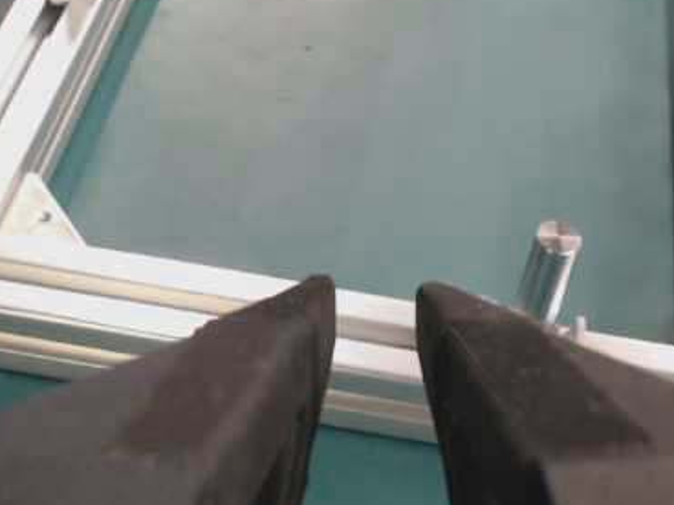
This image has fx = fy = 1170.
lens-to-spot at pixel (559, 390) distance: 9.8 centimetres.
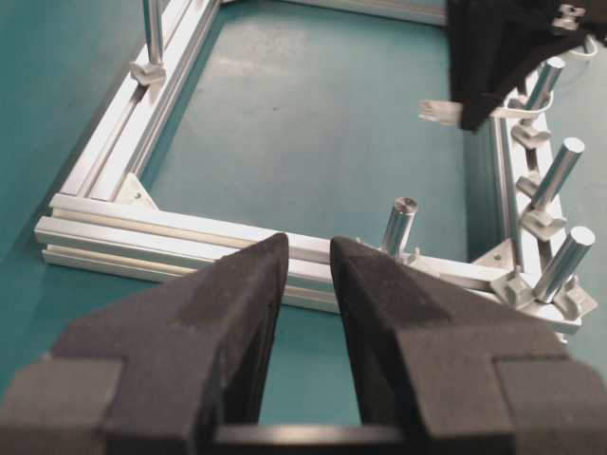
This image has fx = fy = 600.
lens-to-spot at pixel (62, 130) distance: 43.5 centimetres.
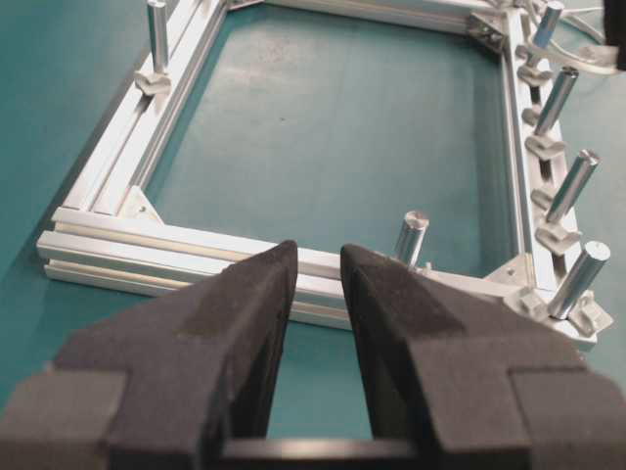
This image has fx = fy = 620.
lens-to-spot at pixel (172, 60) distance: 46.2 centimetres.
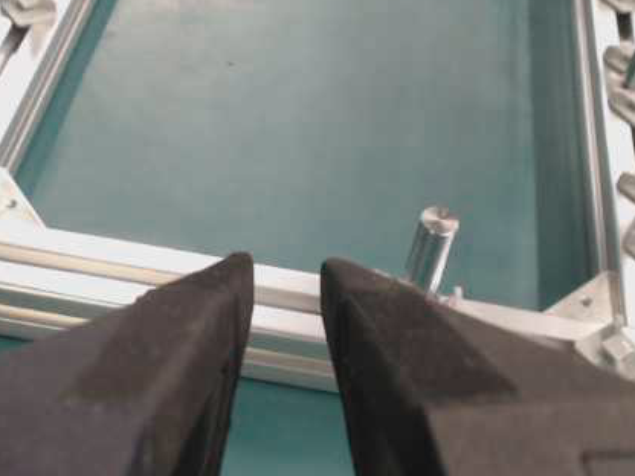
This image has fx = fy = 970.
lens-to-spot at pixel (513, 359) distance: 9.4 centimetres.
